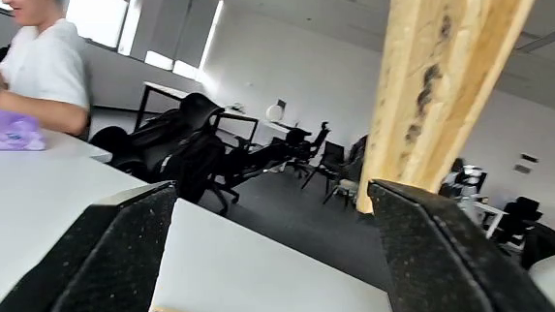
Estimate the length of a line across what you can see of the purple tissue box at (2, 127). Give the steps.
Actual size ≈ 8.0 cm
Edge pixels: (2, 149), (3, 110)
Size in the image = √((3 - 2)² + (149 - 110)²) = 39 px
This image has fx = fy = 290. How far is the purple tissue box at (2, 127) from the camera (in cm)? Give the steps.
Depth = focal length · actual size / size in the image = 290 · 8.0 / 39 = 59.5 cm
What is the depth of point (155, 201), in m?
0.09
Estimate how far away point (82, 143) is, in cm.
79.3
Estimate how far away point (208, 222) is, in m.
0.61
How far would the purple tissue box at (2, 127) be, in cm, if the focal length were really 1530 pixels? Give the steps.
Depth = focal length · actual size / size in the image = 1530 · 8.0 / 39 = 313.8 cm
